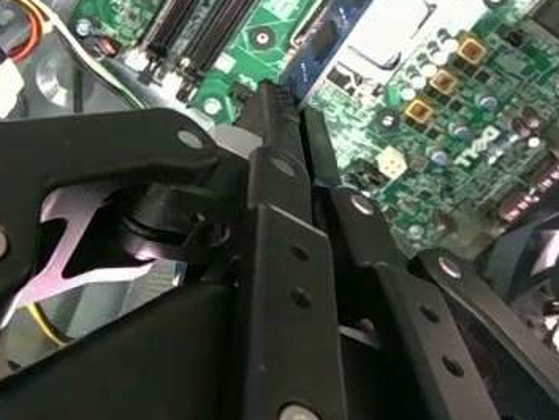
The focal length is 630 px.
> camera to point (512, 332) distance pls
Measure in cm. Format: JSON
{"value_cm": 11.6}
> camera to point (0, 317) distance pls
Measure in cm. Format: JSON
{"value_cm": 7.4}
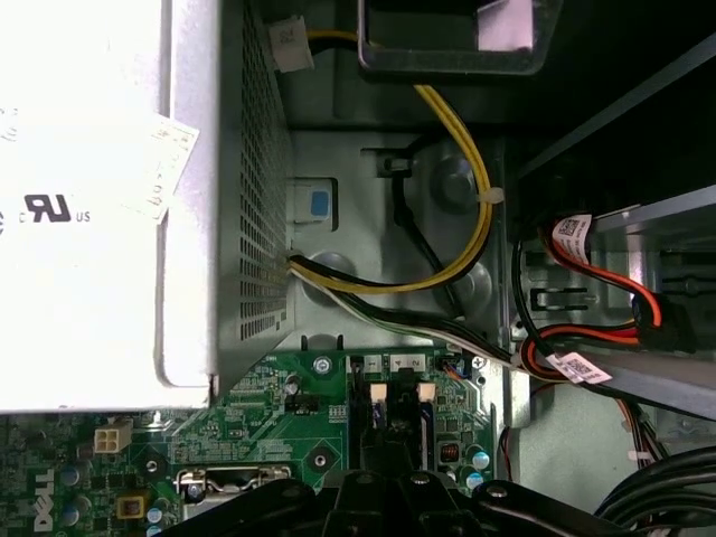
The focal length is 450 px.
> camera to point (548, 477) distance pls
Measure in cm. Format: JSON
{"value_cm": 22.5}
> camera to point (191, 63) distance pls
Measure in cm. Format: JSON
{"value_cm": 6.5}
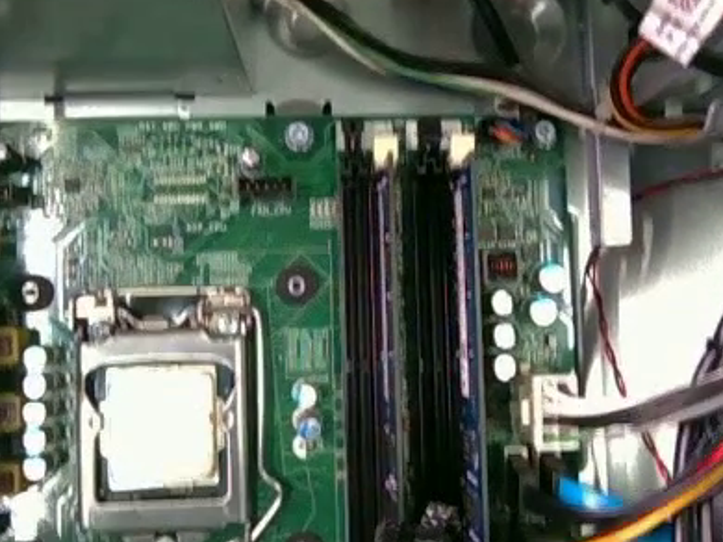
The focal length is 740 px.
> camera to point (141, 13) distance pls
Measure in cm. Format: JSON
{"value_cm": 16.1}
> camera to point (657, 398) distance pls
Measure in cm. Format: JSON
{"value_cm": 17.0}
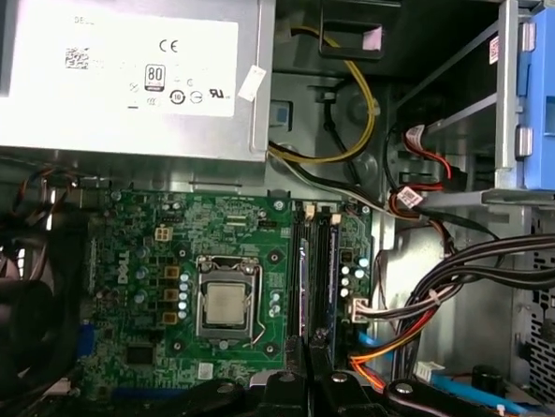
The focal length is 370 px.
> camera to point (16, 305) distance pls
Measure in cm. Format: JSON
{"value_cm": 18.9}
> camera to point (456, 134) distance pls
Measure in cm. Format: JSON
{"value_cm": 25.0}
